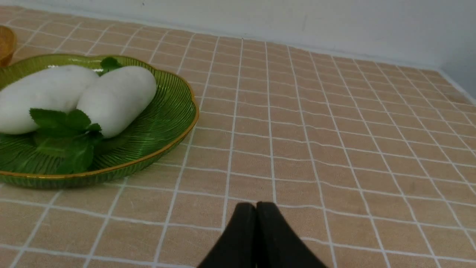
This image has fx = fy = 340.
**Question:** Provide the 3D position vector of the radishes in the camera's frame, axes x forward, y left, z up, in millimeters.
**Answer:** (357, 168, 45)

